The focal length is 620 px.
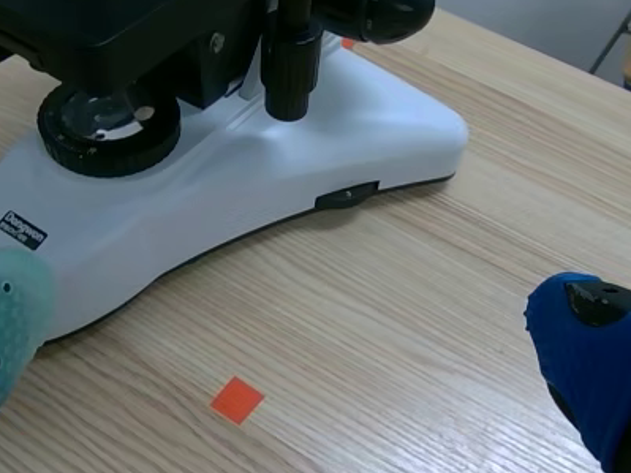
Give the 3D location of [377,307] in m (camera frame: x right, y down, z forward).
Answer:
(0.035, 0.040, 0.348)

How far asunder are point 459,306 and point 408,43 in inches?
9.95

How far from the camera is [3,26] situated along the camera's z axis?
0.576 feet

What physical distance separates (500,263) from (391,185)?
82mm

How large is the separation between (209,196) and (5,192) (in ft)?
0.312

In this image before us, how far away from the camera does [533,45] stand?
1427 millimetres

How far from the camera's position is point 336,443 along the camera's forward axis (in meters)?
0.295

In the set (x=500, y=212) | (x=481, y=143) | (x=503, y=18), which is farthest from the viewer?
(x=503, y=18)

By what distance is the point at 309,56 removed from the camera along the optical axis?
0.301 metres

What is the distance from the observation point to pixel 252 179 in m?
0.328

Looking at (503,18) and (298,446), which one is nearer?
(298,446)

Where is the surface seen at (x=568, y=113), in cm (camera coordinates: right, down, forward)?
(19.6, -9.5, 47.8)

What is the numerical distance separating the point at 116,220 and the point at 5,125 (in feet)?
0.569

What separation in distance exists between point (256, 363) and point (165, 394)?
0.158ft

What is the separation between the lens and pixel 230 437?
0.292 meters

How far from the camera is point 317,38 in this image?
29.6 centimetres

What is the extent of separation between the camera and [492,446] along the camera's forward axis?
302mm

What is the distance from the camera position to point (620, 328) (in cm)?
9.0

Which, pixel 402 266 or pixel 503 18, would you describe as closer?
pixel 402 266

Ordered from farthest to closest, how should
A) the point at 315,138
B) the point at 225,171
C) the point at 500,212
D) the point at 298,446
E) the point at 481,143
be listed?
the point at 481,143 → the point at 500,212 → the point at 315,138 → the point at 225,171 → the point at 298,446

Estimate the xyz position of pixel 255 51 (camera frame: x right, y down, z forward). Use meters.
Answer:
(-0.030, -0.094, 0.322)

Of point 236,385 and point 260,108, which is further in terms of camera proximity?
point 260,108

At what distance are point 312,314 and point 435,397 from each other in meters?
0.080
